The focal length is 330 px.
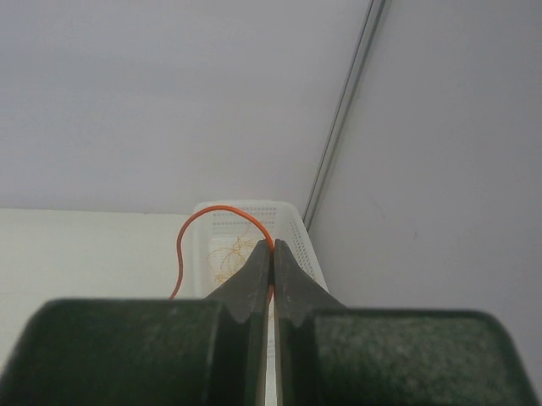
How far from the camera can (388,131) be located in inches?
23.42

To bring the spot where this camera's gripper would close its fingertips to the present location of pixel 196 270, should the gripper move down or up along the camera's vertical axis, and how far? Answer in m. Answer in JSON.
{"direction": "down", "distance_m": 0.109}

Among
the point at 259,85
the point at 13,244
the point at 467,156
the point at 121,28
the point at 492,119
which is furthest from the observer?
the point at 13,244

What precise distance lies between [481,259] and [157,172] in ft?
2.310

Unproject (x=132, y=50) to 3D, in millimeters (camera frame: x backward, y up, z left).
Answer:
(-631, 303, 269)

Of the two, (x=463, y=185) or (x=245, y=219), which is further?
(x=245, y=219)

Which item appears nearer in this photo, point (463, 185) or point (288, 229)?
point (463, 185)

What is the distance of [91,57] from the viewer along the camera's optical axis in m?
0.630

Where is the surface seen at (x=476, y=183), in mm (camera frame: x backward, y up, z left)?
(-402, 29, -251)

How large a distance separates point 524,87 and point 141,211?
2.763 ft

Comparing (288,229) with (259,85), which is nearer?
(259,85)

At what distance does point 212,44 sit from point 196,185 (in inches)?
13.88

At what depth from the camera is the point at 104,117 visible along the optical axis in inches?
27.99

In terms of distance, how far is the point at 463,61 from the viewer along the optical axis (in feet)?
1.407

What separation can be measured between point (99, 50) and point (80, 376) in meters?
0.742

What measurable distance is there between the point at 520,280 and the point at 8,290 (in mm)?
874

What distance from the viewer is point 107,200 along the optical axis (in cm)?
86.0

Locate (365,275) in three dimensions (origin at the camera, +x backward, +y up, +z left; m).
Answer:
(-0.651, -0.134, -0.184)

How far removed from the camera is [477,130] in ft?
1.324

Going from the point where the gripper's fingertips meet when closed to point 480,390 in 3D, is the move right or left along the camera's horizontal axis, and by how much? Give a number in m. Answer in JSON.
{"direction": "right", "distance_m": 0.020}

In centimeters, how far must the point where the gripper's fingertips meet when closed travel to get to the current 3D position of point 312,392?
11.6

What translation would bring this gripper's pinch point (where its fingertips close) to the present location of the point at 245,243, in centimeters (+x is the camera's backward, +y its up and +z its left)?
(-71.5, -7.6, 6.9)

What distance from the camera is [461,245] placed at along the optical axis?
0.419 meters

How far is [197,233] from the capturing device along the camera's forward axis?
75.3 centimetres

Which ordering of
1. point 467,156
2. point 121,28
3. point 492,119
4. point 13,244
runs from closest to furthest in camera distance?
1. point 492,119
2. point 467,156
3. point 121,28
4. point 13,244

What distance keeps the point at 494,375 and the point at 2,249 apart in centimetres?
95.9

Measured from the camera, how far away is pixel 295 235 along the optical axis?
0.824 meters
